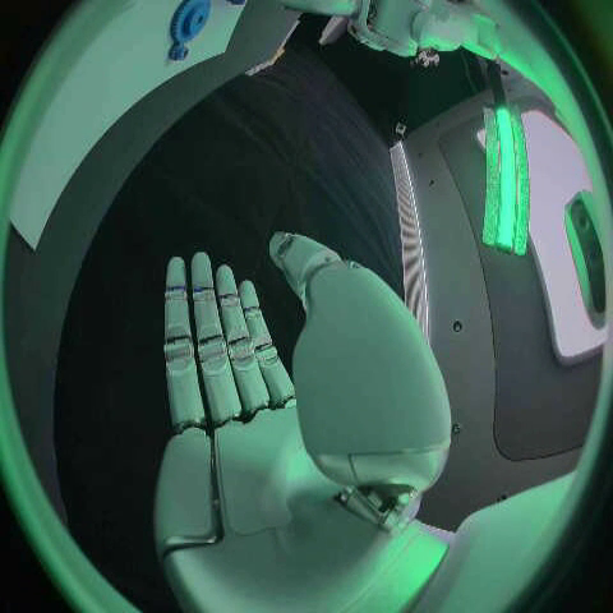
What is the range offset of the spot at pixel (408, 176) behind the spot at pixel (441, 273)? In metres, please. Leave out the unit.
0.42

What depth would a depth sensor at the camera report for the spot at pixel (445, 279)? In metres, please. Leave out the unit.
1.13

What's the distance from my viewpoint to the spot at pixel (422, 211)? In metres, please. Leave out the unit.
1.40

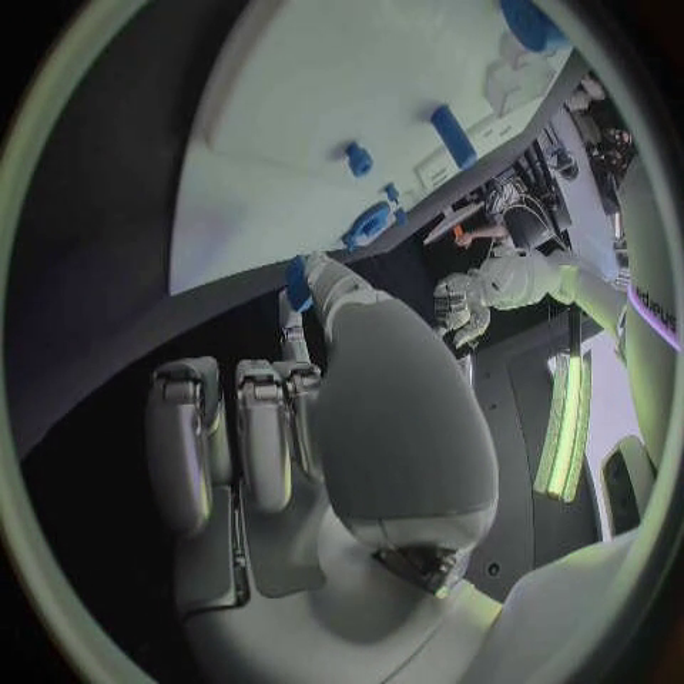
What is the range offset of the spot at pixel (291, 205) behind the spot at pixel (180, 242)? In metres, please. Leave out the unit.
0.05

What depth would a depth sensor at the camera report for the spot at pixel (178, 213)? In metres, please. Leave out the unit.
0.07

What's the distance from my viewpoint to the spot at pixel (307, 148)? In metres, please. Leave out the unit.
0.08

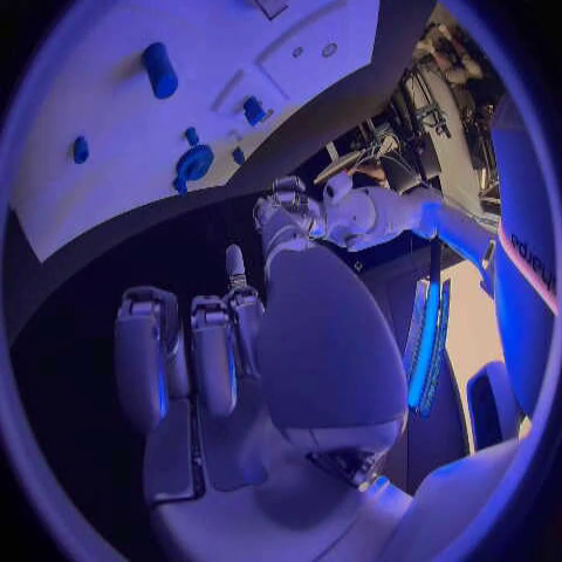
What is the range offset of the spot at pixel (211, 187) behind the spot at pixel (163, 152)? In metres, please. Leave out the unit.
0.19

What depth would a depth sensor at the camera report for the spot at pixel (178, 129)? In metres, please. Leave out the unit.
0.13

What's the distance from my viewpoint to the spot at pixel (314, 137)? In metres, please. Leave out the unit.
0.41

